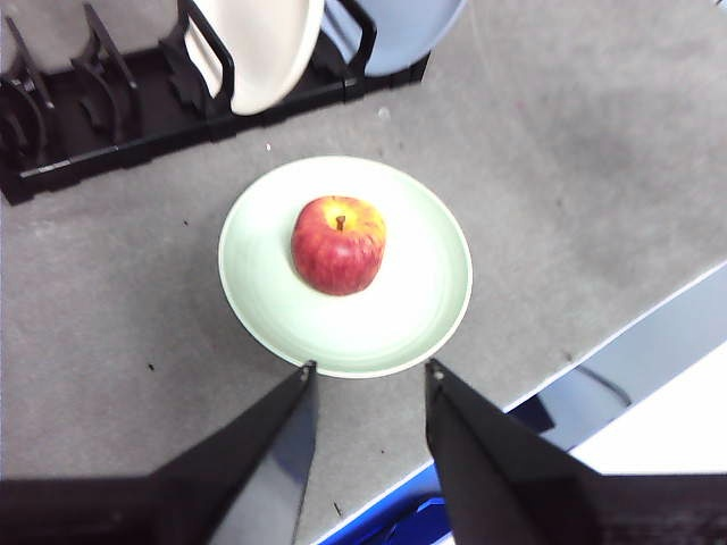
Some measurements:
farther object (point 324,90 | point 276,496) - Point 324,90.
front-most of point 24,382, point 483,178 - Point 24,382.
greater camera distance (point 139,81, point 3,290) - Point 139,81.
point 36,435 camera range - 0.325 meters.
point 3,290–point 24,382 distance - 0.072 meters.
